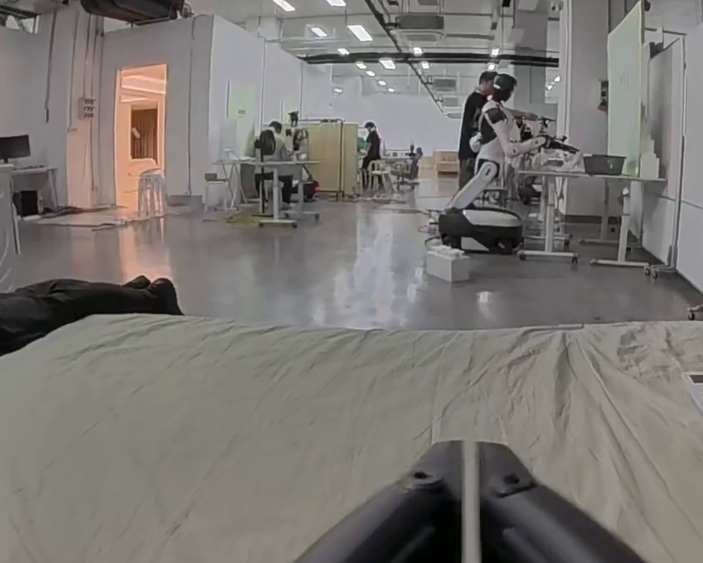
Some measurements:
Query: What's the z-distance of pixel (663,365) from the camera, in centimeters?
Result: Depth: 71.4 cm.
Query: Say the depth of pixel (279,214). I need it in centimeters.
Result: 559.9 cm, roughly.
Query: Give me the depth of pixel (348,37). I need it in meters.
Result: Roughly 7.439 m.
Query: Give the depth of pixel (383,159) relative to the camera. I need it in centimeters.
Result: Approximately 717.9 cm.
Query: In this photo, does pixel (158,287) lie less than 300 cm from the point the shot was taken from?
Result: Yes.
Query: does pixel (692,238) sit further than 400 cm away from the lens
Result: No.
